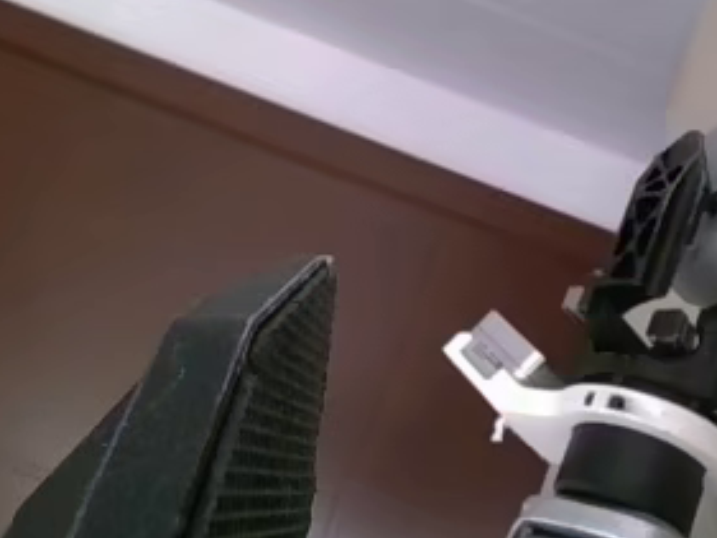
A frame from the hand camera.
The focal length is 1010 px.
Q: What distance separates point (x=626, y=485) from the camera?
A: Approximately 331 millimeters.
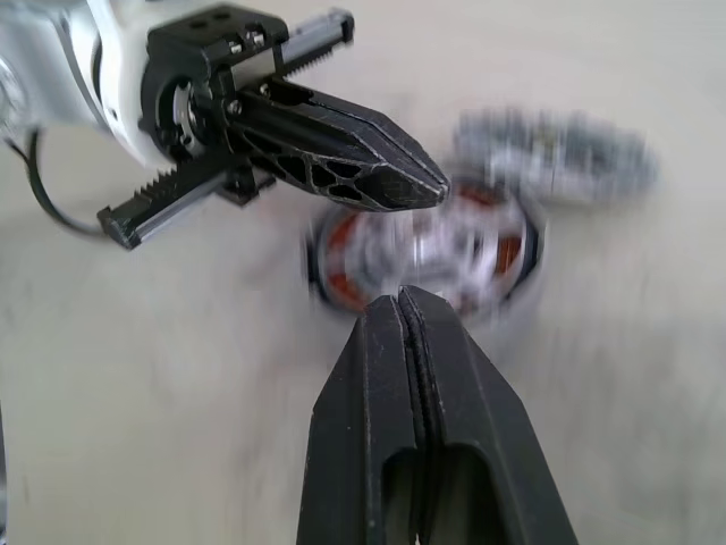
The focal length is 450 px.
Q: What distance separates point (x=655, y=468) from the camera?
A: Approximately 137 millimeters.
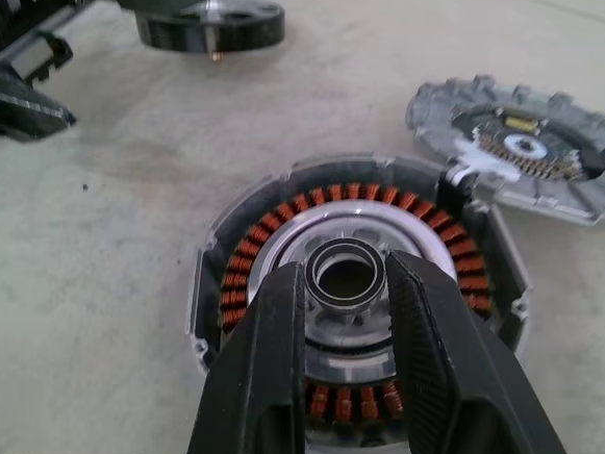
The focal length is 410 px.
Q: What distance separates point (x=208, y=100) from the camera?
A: Approximately 237 millimeters.
